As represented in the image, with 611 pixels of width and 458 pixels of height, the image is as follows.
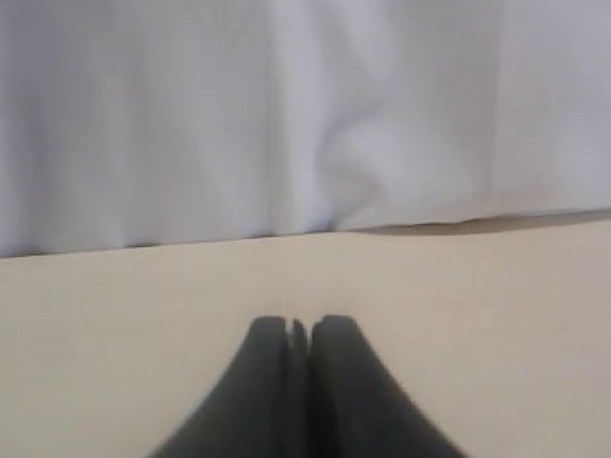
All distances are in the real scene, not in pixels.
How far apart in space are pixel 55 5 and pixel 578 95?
1.255ft

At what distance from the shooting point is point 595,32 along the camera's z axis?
0.596 m

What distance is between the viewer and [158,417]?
0.434 metres

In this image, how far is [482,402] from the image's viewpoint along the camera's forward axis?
44.0 cm

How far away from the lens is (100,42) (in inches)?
21.93

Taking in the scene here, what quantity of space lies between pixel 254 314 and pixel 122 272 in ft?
0.380

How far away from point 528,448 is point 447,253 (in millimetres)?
220

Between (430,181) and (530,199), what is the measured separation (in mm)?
84

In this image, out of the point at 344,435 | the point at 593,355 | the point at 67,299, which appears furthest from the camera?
the point at 67,299

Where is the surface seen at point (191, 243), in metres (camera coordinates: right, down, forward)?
(-0.087, 0.011, 0.628)

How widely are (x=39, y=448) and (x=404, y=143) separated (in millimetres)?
333

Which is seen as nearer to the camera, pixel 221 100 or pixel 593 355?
pixel 593 355

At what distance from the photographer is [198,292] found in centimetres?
55.5

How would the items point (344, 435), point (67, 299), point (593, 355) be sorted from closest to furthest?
point (344, 435) < point (593, 355) < point (67, 299)

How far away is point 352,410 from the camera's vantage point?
8.9cm

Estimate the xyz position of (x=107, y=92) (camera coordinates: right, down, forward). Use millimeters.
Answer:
(-139, -96, 572)

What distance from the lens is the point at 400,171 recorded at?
618 millimetres

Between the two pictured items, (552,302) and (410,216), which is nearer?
(552,302)

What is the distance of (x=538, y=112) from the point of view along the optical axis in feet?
2.016

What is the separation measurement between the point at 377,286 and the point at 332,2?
7.82 inches

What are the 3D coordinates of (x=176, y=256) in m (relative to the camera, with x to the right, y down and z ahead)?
(-0.096, 0.020, 0.609)

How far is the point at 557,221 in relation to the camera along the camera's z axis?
0.651 meters

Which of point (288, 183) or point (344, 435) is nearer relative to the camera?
point (344, 435)
